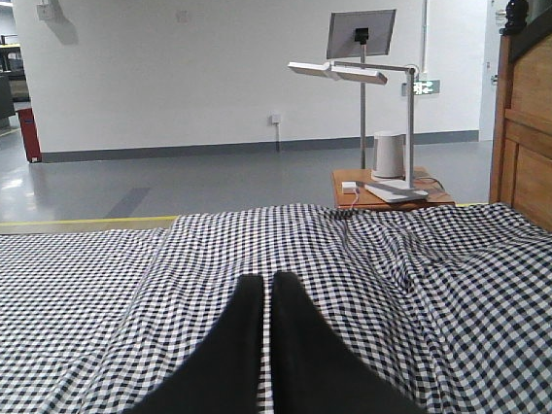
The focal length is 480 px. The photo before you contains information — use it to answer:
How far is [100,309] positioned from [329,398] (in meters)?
1.116

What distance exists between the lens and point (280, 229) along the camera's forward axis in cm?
124.8

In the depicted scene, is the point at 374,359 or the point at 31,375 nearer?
the point at 374,359

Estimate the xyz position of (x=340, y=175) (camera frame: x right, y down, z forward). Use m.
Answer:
(0.270, -0.132, 2.001)

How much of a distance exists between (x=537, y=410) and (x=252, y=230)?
2.544 feet

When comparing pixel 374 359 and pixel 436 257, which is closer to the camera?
pixel 374 359

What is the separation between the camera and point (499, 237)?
4.030 feet

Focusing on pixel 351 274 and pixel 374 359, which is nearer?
pixel 374 359

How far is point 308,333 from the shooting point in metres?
0.083

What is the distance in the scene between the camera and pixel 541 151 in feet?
3.972

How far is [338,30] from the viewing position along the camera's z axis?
75.47 inches

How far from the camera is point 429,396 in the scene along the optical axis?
730 millimetres

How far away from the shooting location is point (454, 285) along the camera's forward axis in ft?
2.940

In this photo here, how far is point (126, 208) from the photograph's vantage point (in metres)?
3.327

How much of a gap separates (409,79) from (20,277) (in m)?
1.272

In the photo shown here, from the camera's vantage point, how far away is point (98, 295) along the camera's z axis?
114.6 centimetres

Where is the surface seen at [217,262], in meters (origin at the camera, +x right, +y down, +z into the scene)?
(-0.139, 0.133, 1.144)

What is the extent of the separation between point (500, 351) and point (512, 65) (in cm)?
89.5

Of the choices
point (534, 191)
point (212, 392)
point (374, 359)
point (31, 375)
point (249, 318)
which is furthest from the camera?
point (534, 191)

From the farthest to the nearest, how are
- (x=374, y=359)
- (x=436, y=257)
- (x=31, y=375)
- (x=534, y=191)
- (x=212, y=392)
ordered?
(x=534, y=191) → (x=436, y=257) → (x=31, y=375) → (x=374, y=359) → (x=212, y=392)

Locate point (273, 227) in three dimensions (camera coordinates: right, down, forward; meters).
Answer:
(-0.006, 0.055, 1.261)

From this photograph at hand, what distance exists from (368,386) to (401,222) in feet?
4.454

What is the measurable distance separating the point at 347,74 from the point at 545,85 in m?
0.475
